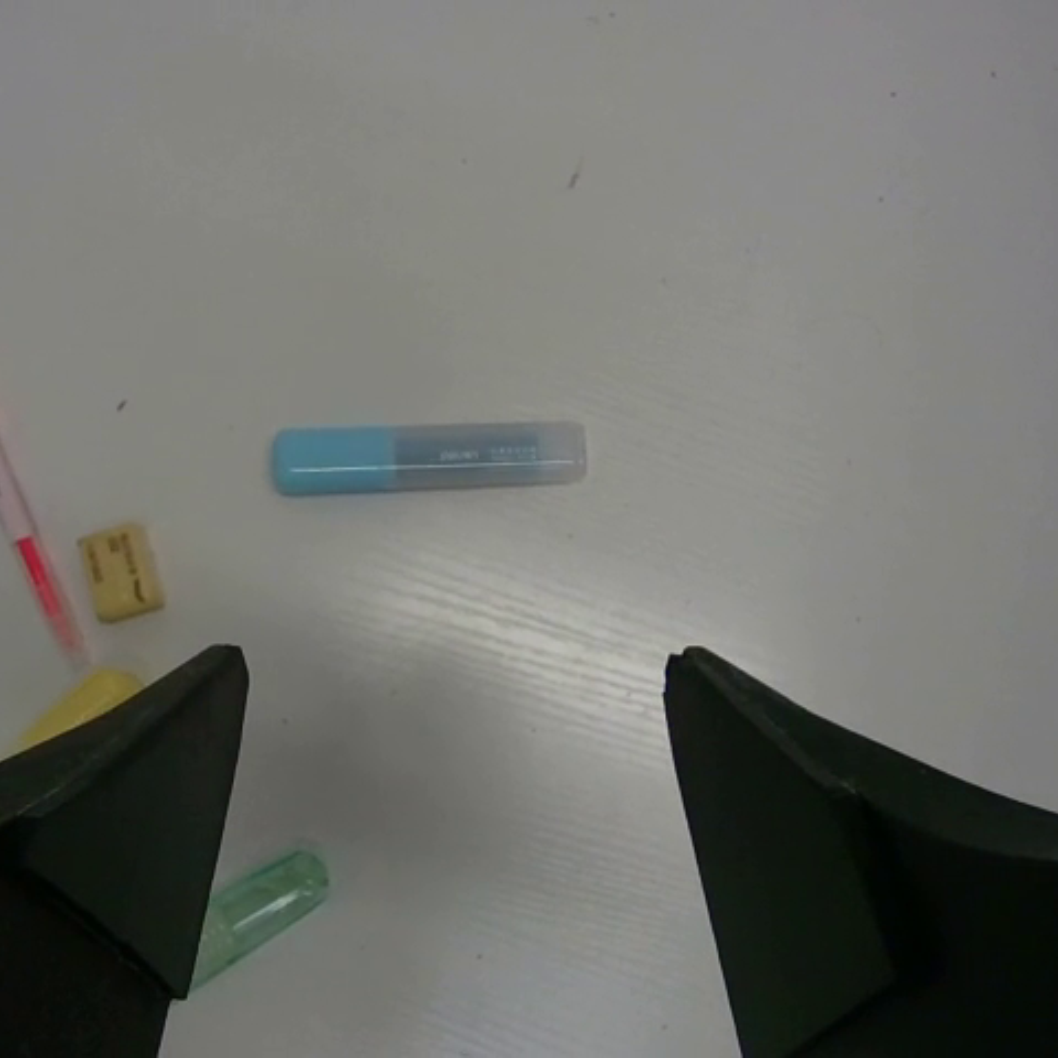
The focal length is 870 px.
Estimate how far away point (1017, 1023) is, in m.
0.060
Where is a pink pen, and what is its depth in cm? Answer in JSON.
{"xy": [1, 486], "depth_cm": 32.8}
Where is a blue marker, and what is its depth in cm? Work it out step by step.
Position in the image: (318, 461)
Edges: (271, 462), (584, 453)
Span in pixels = √((584 − 271)² + (462 − 453)²) = 313 px
True span ≈ 11.8 cm
Distance = focal length × true span / span in pixels = 870 × 11.8 / 313 = 32.8 cm
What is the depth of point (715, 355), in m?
0.345
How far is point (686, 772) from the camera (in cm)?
13.6
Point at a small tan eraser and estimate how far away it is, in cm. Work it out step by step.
Position in the image: (117, 560)
Edges: (108, 530), (133, 617)
Span in pixels = √((133 − 108)² + (617 − 530)²) = 91 px
True span ≈ 3.3 cm
Distance = focal length × true span / span in pixels = 870 × 3.3 / 91 = 31.5 cm
